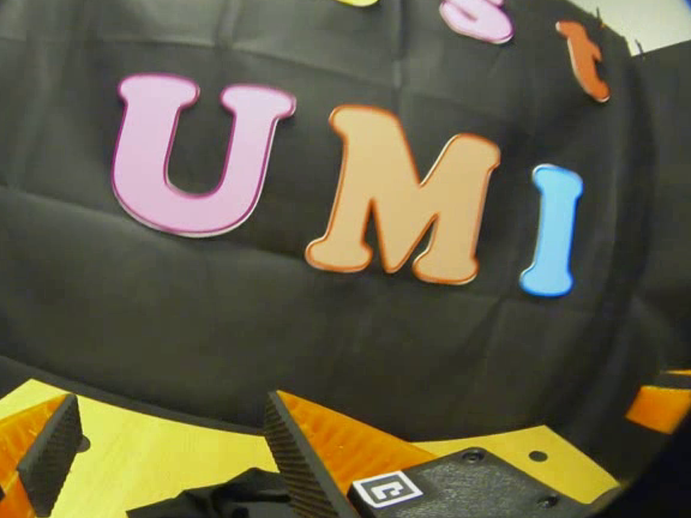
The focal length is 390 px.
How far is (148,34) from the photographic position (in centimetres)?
50.1

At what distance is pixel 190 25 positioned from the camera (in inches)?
20.27

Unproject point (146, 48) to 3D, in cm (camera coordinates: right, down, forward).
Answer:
(-31.4, -42.7, 50.3)

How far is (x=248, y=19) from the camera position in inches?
21.00

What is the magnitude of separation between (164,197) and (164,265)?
0.122 metres

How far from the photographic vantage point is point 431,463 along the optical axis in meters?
0.093

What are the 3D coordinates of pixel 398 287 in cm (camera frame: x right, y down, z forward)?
(9.2, 5.3, 63.3)

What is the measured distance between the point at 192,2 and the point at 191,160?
364mm

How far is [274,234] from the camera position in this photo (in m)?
0.565

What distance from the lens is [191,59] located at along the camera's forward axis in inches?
20.49

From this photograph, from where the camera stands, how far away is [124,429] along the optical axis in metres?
0.407

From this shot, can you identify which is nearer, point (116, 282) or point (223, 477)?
point (223, 477)

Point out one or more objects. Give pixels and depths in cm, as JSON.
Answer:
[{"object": "yellow wooden table", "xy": [108, 501], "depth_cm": 26.9}]

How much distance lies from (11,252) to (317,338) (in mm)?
535

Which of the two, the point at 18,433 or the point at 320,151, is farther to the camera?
the point at 320,151

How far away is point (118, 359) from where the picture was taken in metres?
0.507

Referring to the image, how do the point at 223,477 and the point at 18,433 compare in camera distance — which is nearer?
the point at 18,433

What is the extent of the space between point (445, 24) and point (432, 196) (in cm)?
42.1
